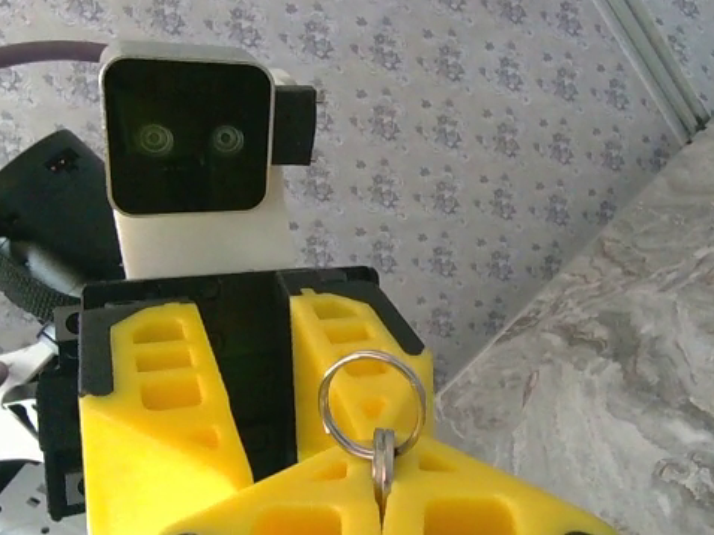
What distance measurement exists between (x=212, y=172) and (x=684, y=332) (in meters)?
0.524

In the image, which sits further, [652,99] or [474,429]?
[652,99]

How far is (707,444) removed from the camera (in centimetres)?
44.6

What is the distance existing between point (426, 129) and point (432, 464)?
2.286ft

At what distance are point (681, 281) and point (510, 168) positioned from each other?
0.277m

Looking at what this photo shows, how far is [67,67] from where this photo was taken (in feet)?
2.073

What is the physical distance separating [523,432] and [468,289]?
0.256m

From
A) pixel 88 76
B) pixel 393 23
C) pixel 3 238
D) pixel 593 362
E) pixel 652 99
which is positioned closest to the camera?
pixel 3 238

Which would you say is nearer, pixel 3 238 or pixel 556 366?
pixel 3 238

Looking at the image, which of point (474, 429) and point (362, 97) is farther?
point (362, 97)

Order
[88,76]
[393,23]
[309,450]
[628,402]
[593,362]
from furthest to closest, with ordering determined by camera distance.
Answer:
[393,23], [88,76], [593,362], [628,402], [309,450]

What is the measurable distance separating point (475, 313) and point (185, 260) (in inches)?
27.35

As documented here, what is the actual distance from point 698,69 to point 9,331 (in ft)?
3.021

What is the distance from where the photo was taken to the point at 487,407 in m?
0.658

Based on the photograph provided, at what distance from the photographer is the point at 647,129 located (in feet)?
2.696

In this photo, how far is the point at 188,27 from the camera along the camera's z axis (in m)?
0.655

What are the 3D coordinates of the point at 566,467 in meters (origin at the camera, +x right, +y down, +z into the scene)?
(0.189, 0.179, 0.523)

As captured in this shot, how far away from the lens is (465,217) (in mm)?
783

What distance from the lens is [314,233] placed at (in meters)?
0.738

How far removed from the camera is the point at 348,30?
0.696 metres

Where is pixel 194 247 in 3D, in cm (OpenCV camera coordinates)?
(-4.3, -0.6, 15.8)

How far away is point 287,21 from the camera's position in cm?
67.8

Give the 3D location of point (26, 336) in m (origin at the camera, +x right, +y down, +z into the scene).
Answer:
(-0.382, 0.080, 0.685)
